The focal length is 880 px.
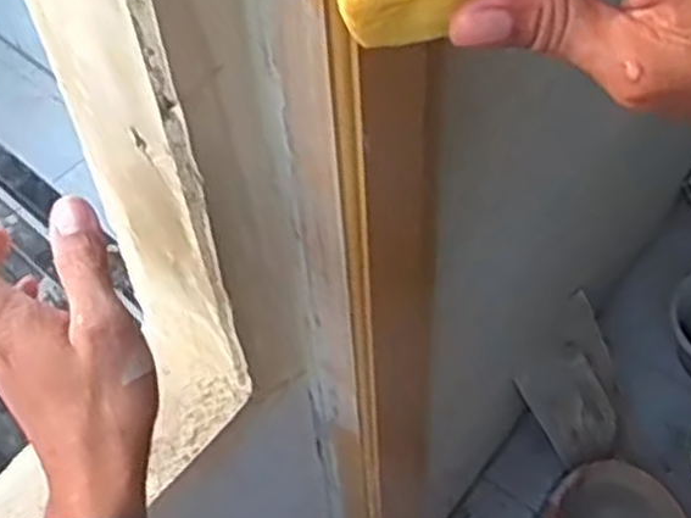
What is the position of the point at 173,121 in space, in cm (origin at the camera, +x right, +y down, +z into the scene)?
(-8.6, -6.9, 44.2)

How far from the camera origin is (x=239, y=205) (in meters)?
0.522

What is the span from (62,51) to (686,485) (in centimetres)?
141.3

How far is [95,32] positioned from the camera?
0.424 meters

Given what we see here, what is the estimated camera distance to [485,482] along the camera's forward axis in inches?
63.63

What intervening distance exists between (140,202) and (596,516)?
3.822 ft

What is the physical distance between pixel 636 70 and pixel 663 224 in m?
1.494

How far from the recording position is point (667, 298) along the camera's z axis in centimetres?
164.1

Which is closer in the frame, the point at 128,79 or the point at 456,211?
the point at 128,79

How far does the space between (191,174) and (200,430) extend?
24.0 cm

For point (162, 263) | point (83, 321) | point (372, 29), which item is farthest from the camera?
point (162, 263)

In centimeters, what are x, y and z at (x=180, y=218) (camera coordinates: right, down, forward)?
(-9.5, -2.4, 51.4)

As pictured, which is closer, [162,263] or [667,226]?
[162,263]

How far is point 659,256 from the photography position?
1.657m

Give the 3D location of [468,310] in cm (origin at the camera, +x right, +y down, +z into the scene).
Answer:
(22.4, 9.2, 160.4)

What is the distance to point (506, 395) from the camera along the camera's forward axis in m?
1.627

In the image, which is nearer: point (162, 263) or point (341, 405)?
point (162, 263)

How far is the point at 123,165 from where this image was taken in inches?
20.32

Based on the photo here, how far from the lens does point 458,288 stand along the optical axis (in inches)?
62.75

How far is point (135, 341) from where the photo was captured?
1.345 feet

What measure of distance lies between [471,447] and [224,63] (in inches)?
50.57

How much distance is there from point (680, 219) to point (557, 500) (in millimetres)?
602

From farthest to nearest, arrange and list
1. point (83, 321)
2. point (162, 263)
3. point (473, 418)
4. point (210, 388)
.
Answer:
point (473, 418) → point (210, 388) → point (162, 263) → point (83, 321)
